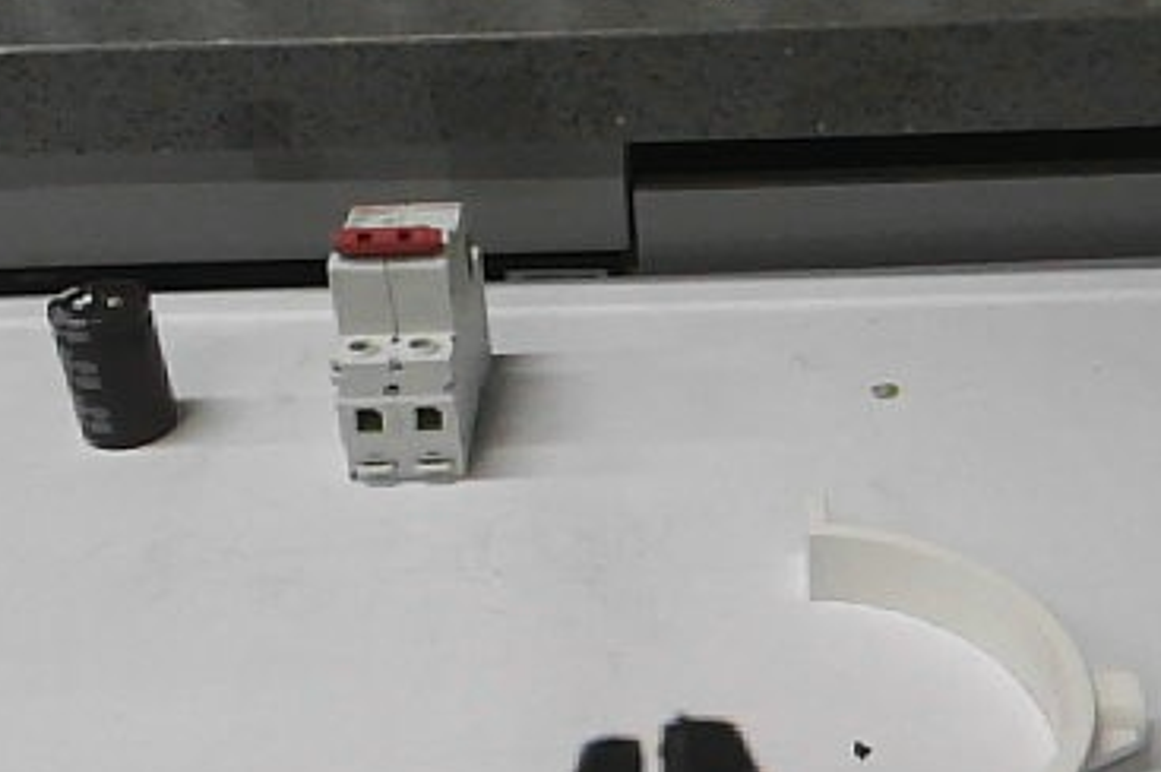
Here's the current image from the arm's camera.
Please work out how wide the black cylinder is.
[1] 28 millimeters
[2] 45 millimeters
[3] 72 millimeters
1
How long would the black cylinder be if I held it up to a ruler?
[1] 9 millimeters
[2] 16 millimeters
[3] 30 millimeters
[4] 53 millimeters
4
